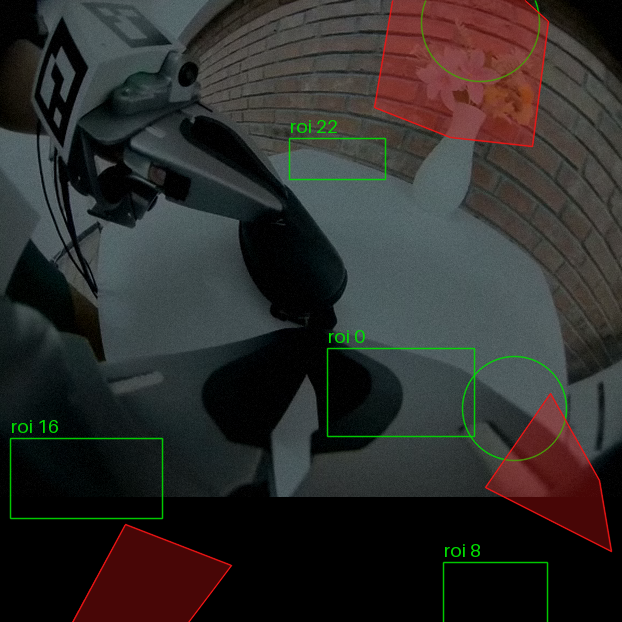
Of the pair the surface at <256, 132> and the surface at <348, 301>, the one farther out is the surface at <256, 132>.
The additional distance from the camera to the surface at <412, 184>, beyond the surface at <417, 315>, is 24.2cm.
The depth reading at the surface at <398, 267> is 17.7cm.
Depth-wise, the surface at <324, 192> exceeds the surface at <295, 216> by 16.3cm.
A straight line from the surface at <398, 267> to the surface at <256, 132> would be 79.3cm long.
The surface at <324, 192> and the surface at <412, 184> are 26.5cm apart.
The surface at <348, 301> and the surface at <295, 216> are 9.0cm apart.
